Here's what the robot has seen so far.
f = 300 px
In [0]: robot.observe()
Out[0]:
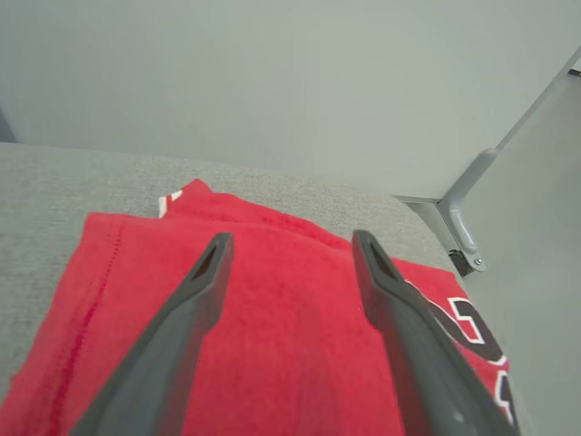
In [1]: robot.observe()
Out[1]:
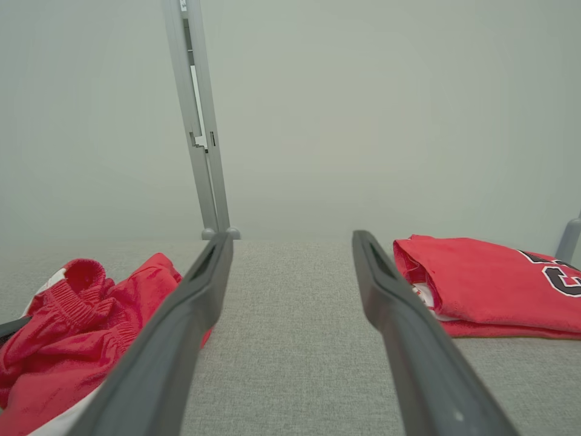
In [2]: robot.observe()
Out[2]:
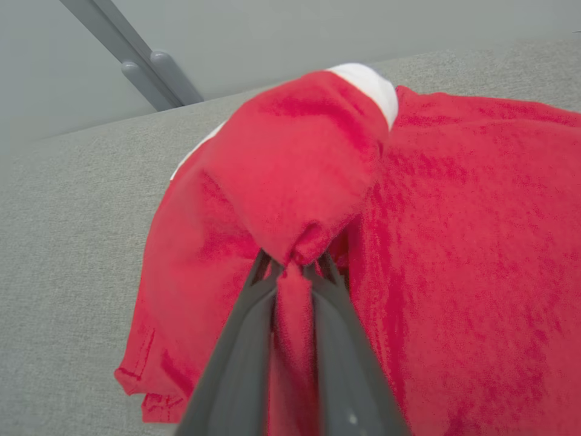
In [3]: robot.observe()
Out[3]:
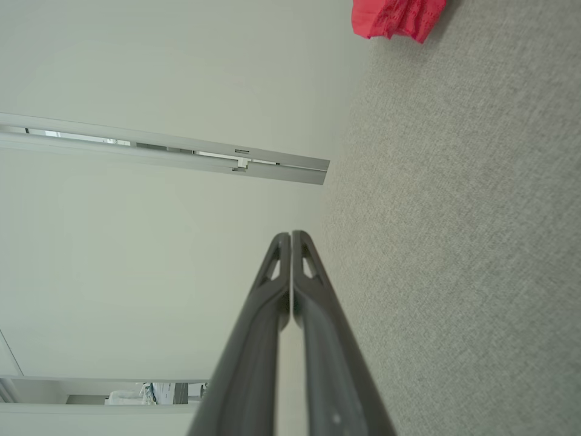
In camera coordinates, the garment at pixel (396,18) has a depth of 7.9 in.
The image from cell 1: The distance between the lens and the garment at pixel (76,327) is 9.1 in.
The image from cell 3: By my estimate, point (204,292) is 40.0 in from the camera.
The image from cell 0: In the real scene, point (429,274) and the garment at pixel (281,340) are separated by 4.6 in, point to point.
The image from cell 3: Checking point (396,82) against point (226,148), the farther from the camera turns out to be point (226,148).
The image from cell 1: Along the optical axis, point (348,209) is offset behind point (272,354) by 20.6 in.
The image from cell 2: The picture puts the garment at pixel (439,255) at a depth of 5.9 in.
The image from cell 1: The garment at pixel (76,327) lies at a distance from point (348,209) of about 26.0 in.
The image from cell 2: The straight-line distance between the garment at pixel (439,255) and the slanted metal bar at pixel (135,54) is 24.3 in.
